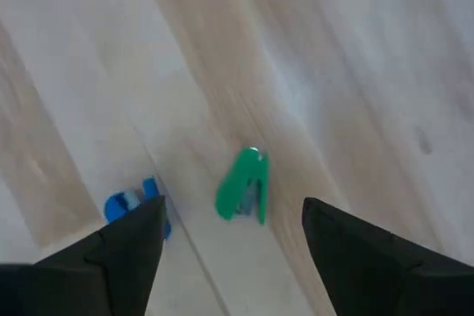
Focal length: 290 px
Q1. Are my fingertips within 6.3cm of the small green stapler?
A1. Yes.

